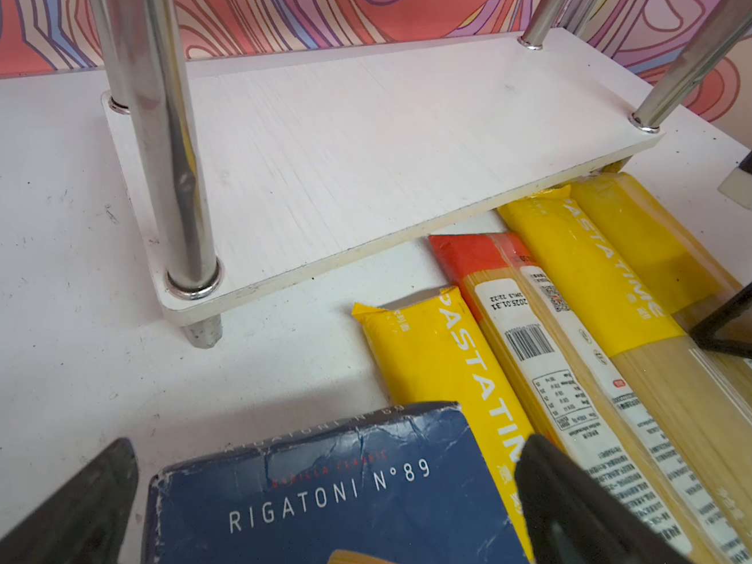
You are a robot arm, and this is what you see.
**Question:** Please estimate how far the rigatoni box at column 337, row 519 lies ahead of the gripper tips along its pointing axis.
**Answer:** 29 millimetres.

